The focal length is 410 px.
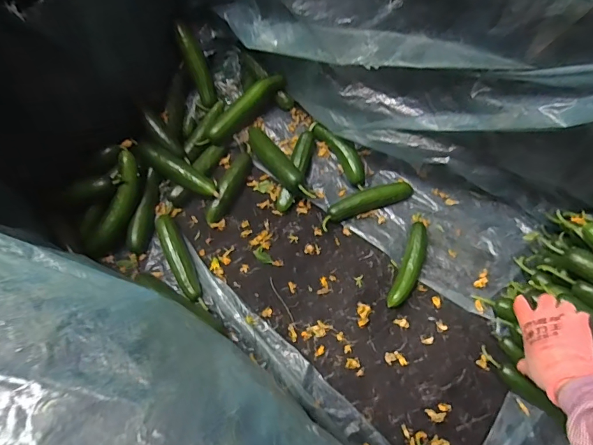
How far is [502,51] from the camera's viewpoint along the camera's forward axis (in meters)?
0.47

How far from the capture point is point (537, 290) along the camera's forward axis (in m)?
0.59

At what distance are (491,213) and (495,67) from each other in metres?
0.30

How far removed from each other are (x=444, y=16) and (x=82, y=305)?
0.49 m

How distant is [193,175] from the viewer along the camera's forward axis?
0.69 metres

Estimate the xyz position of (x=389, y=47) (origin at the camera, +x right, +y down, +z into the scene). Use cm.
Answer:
(12.5, -23.5, 54.7)

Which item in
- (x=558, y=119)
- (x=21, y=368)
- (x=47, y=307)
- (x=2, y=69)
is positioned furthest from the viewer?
(x=2, y=69)

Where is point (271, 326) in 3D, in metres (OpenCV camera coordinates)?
(-0.041, 0.170, 0.667)

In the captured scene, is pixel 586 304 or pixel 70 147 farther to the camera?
pixel 70 147

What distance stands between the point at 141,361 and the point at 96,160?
57.2cm

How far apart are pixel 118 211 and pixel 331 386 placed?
45.0 cm

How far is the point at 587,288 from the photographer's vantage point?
561 mm

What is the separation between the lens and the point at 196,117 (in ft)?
2.57

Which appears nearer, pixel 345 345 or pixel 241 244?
pixel 345 345

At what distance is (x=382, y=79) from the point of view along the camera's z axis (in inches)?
24.30

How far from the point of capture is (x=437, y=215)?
0.72 m

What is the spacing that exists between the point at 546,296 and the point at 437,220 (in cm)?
20.9

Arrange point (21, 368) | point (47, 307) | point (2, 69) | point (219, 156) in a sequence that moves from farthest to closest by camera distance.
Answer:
point (219, 156), point (2, 69), point (47, 307), point (21, 368)

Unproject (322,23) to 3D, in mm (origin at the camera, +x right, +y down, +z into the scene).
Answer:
(36, -273, 559)

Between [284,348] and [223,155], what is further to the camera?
[223,155]

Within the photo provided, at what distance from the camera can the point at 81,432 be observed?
0.638 ft

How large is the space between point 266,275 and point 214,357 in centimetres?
39.6

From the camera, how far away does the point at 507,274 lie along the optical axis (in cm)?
67.2
